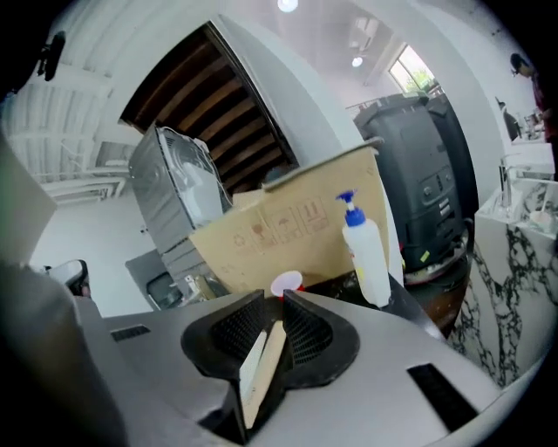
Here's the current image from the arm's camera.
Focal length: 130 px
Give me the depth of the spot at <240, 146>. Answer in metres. Somewhere near 1.671 metres.
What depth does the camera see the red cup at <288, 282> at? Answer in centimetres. 27.3 centimetres or so.
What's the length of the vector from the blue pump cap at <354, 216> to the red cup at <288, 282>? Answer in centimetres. approx 19.0 centimetres
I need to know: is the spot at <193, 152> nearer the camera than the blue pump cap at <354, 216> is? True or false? False
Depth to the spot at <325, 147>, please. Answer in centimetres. It's roughly 56.9 centimetres from the lens.
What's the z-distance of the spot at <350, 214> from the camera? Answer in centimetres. The camera is 18.6 centimetres from the spot at <350, 214>.
